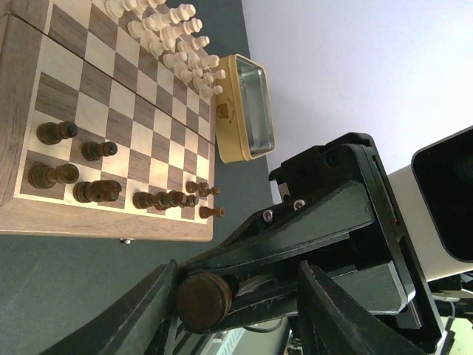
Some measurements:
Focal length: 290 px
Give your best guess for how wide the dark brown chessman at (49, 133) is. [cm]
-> 1.5 cm
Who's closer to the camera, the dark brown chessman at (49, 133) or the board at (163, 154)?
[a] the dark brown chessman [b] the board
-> [a]
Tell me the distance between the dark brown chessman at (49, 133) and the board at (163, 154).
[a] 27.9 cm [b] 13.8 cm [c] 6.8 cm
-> [b]
